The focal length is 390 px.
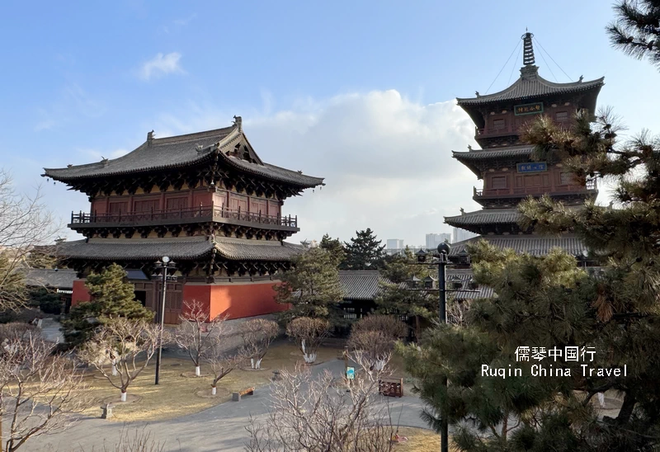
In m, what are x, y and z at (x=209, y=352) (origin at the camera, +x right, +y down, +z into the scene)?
(-5.78, 6.09, 18.67)

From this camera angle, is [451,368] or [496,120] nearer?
[451,368]

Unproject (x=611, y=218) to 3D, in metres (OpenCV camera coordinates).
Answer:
(3.38, -0.08, 4.66)

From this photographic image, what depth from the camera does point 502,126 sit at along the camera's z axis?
23.5 m

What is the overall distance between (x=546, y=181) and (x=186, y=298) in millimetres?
20550

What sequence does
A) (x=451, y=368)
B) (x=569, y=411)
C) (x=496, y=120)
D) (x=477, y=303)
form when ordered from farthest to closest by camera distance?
(x=496, y=120) → (x=451, y=368) → (x=477, y=303) → (x=569, y=411)

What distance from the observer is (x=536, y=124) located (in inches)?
208

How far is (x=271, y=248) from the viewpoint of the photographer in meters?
25.0

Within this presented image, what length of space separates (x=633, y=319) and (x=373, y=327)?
14035 millimetres

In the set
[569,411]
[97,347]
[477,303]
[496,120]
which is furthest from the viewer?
[496,120]

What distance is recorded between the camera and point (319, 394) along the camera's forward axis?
6.43 m

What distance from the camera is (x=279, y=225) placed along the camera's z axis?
25719mm

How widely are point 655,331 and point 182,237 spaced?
71.0 ft

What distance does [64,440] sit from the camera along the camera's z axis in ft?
33.2

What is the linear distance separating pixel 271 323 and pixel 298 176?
511 inches

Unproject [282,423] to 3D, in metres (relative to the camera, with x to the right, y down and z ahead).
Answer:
(-1.02, 4.25, 8.35)

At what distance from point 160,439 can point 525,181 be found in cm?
2110

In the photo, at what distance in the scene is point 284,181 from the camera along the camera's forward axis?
82.7 ft

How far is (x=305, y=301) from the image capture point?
21000 mm

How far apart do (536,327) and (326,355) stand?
17.8 m

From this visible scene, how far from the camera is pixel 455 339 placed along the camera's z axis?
691 cm

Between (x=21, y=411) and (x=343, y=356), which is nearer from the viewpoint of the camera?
(x=21, y=411)
